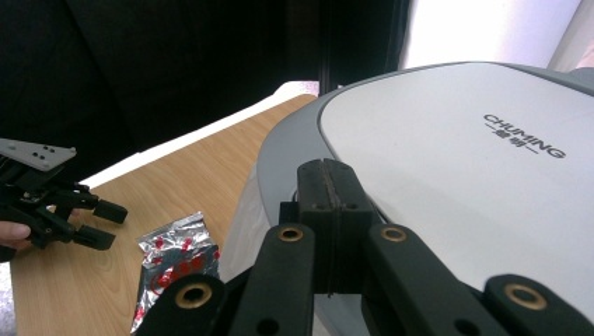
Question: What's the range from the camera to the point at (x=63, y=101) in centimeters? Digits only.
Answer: 104.1

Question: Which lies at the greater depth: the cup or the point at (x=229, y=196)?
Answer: No cup visible

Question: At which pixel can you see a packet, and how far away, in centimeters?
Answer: (x=171, y=262), 37.7 cm

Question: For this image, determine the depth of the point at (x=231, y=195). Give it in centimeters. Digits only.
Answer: 47.3

